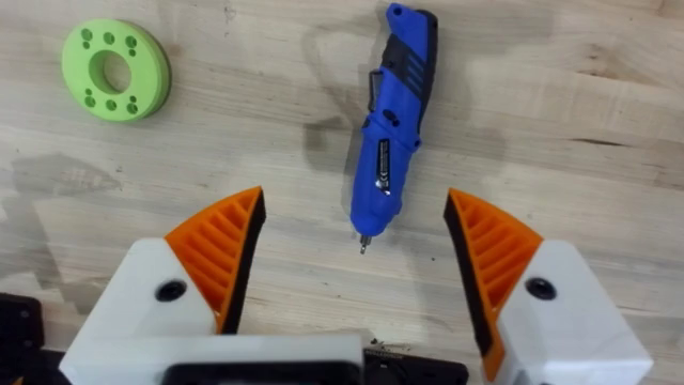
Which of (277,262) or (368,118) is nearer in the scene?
(368,118)

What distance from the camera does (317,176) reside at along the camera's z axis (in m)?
0.385

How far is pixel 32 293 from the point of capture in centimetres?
44.0

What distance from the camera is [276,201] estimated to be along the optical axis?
39.5 cm

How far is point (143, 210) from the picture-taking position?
40.3 centimetres

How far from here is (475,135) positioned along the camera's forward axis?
36.8 centimetres

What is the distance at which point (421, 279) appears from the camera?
418mm

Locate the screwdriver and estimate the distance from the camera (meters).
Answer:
[390,118], 0.327 meters

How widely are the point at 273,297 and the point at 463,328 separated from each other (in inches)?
8.44

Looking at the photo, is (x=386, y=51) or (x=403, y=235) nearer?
(x=386, y=51)

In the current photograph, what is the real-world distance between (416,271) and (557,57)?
243mm

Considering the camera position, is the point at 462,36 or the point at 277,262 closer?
the point at 462,36

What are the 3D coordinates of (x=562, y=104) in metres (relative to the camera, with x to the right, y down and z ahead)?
(0.197, -0.076, 0.357)

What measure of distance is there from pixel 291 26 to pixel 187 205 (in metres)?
0.205

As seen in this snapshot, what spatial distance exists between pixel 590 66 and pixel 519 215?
14.9 centimetres

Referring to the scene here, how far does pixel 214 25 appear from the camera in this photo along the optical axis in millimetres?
345

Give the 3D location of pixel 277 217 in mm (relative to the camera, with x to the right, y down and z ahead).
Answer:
(-71, 31, 401)

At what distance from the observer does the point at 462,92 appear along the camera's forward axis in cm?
35.6
